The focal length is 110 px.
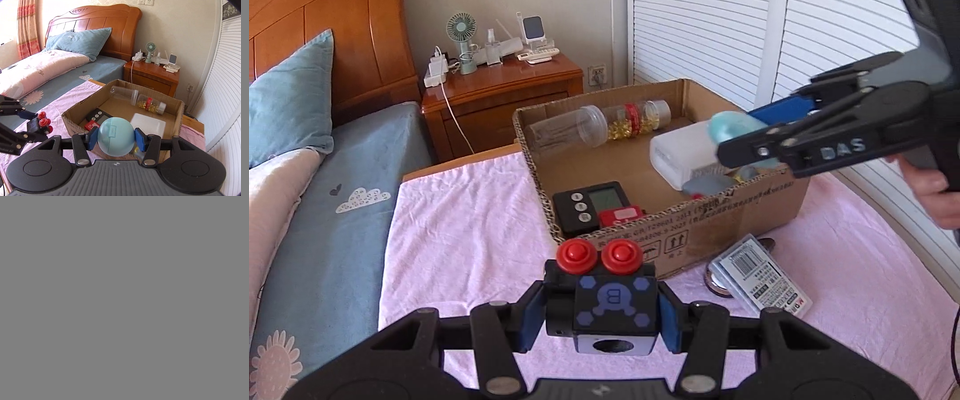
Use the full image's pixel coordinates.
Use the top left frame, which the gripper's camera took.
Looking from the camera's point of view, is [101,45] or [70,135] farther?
[101,45]

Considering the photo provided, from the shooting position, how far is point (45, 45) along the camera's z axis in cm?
164.6

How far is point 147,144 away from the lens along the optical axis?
3.59 inches

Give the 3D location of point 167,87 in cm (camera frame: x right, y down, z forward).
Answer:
(40.6, -13.1, 83.5)

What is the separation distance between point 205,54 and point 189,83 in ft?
1.292

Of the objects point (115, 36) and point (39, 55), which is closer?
point (39, 55)

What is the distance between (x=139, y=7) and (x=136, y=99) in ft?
3.715

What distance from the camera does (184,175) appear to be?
1.59 inches

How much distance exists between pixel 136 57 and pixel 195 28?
2.339 ft

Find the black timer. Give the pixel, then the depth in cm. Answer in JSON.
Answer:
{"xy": [98, 116], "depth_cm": 31.2}

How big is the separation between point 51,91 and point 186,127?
702 mm

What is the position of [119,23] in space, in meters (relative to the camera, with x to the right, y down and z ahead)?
(0.024, -0.821, 0.937)

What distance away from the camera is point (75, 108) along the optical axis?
0.889 feet

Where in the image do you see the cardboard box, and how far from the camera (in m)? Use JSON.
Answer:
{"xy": [180, 119], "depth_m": 0.257}

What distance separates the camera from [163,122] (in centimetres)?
25.5

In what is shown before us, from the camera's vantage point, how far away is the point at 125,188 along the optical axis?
0.121ft

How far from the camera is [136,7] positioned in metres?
0.809

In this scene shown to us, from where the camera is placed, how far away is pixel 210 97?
28.45 inches

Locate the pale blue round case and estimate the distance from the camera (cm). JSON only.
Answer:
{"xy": [115, 136], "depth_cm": 12.0}

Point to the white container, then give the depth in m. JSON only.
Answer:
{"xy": [148, 126], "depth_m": 0.250}

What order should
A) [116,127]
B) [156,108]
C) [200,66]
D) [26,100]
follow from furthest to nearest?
[200,66] > [26,100] > [156,108] > [116,127]
